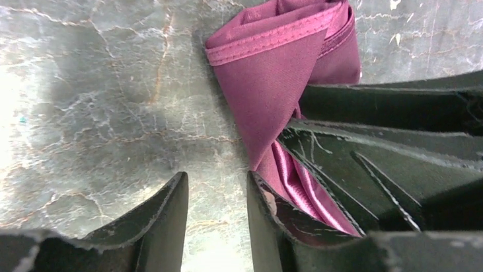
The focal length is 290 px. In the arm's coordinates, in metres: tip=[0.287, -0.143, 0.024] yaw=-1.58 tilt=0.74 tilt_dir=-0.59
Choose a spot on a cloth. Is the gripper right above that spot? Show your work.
Cloth: at (284, 47)
Where the gripper would land: (203, 168)
Gap right in the image ~ 0.023 m
Gap up in the image ~ 0.065 m
Image right, in the arm's axes = (cos(yaw), sin(yaw)) = (cos(-1.58), sin(-1.58)) = (-0.009, -1.000)
Image up, in the arm's axes = (-sin(yaw), cos(yaw)) = (1.000, -0.009)
Move = gap right * image right + gap up * image up = 0.023 * (-0.009, -1.000) + 0.065 * (1.000, -0.009) = (0.065, -0.024) m
Goal = tip + move = (0.287, -0.143) + (0.065, -0.024) = (0.352, -0.167) m
Distance to move = sqrt(0.065**2 + (-0.024)**2) = 0.069 m
Lined up (within 0.02 m)? 0.069 >= 0.02, so no
